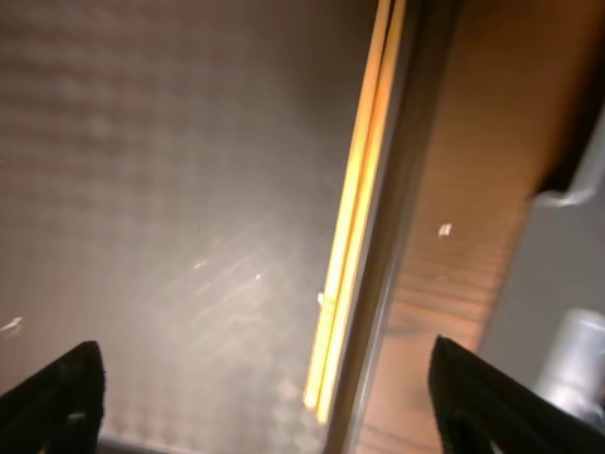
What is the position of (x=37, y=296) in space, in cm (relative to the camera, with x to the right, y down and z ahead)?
(-16.1, 4.3, 23.6)

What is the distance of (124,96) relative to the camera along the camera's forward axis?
0.20 meters

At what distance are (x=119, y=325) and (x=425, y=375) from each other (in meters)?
0.18

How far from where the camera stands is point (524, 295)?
217 mm

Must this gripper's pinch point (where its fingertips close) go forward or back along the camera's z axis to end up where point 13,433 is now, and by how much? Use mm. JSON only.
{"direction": "back", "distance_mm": 32}

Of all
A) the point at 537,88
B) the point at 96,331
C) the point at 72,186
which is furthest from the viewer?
the point at 96,331

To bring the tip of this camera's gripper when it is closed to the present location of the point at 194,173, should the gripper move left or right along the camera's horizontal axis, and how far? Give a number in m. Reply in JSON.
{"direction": "left", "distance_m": 0.049}

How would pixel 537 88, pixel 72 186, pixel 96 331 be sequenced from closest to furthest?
pixel 537 88
pixel 72 186
pixel 96 331

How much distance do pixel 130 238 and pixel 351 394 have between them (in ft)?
0.51

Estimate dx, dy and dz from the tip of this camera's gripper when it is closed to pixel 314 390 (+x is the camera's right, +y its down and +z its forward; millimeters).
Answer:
(14, 61, 146)

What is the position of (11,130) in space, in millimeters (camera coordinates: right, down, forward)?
(-160, -53, 211)

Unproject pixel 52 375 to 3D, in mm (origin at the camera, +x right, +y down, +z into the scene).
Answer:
(-49, 29, 76)

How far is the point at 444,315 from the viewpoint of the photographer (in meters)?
0.22

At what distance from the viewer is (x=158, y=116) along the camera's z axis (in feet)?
0.68

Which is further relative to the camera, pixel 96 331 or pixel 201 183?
pixel 96 331

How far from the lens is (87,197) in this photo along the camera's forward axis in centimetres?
21.9

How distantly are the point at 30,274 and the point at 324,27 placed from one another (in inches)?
8.49

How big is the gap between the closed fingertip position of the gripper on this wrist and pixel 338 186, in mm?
130

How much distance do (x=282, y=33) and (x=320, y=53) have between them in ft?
0.07

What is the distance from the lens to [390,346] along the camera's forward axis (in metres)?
0.23

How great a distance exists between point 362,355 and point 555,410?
6.60 inches

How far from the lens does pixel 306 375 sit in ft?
0.78

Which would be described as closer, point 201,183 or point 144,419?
point 201,183

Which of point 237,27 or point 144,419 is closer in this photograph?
point 237,27

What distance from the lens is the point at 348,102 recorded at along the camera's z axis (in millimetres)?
200

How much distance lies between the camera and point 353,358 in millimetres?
233

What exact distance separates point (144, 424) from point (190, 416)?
3.3 centimetres
